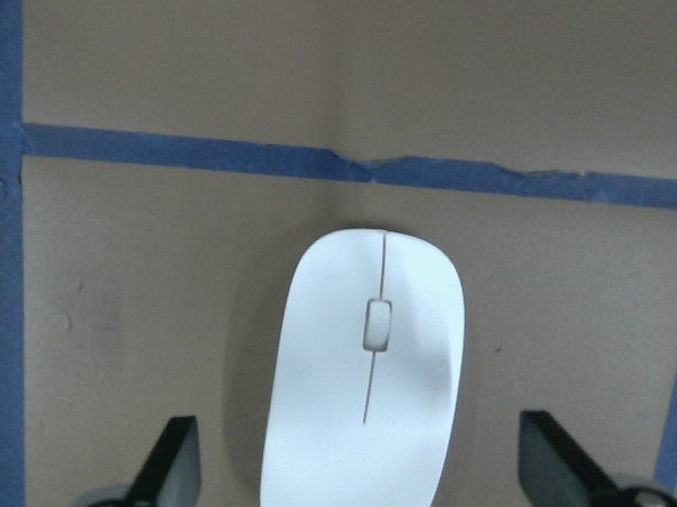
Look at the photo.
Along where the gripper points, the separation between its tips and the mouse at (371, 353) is 0.2 in.
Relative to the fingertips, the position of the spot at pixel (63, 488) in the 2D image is lower.
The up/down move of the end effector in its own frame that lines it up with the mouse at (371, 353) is 0.8 in up.
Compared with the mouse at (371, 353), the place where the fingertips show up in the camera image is lower.
